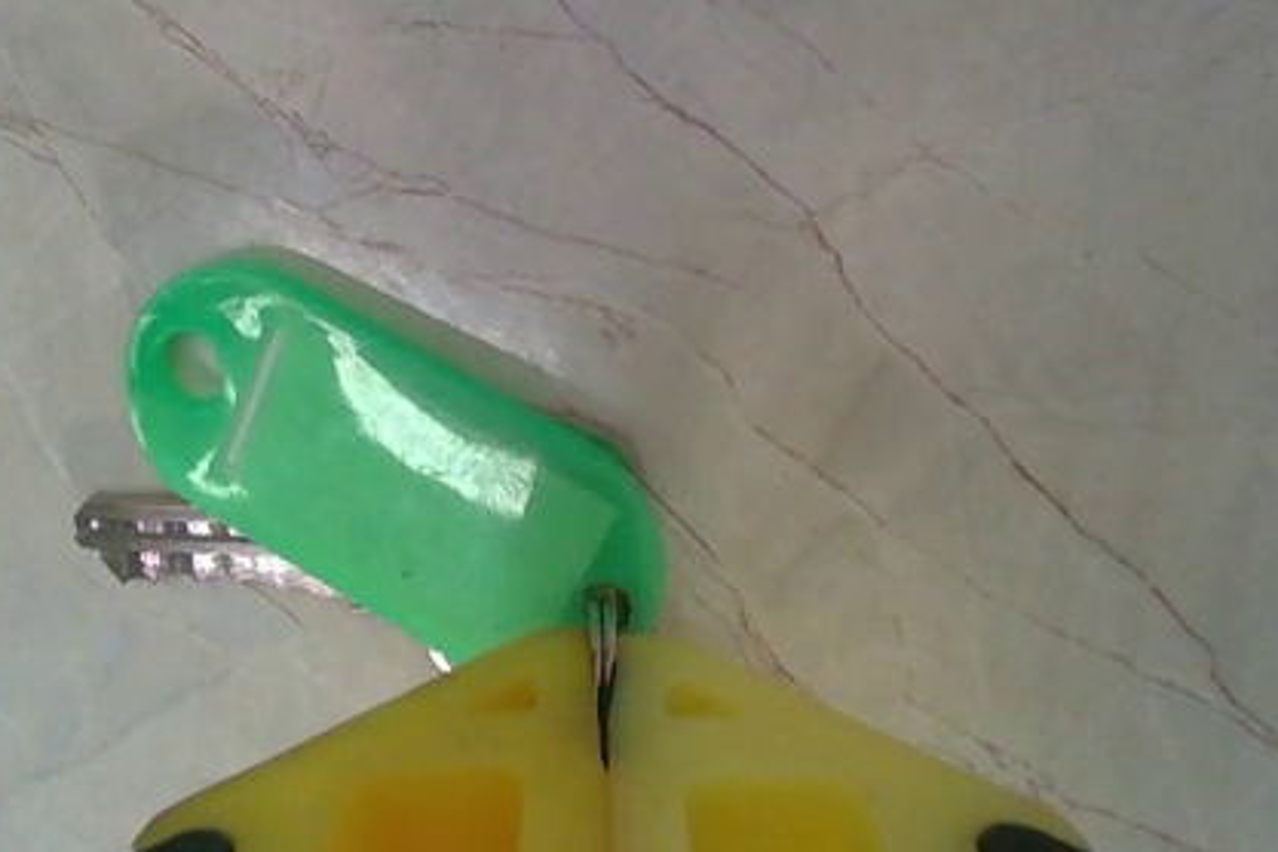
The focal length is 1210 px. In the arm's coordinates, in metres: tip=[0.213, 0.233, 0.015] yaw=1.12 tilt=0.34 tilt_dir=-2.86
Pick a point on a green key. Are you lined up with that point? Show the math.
Green key: pixel (384, 461)
Spot straight below the gripper: (620, 660)
Gap right in the image ≈ -0.019 m
Gap up in the image ≈ 0.018 m
Image right, in the arm's axes = (cos(yaw), sin(yaw)) = (cos(1.12), sin(1.12)) = (0.436, 0.900)
Image up, in the arm's axes = (-sin(yaw), cos(yaw)) = (-0.900, 0.436)
Move = gap right * image right + gap up * image up = -0.019 * (0.436, 0.900) + 0.018 * (-0.900, 0.436) = (-0.024, -0.009) m
New position = tip + move = (0.213, 0.233) + (-0.024, -0.009) = (0.189, 0.224) m
Length of the move = sqrt((-0.024)^2 + (-0.009)^2) = 0.026 m
Lined up (within 0.02 m)? 0.026 >= 0.02, so no
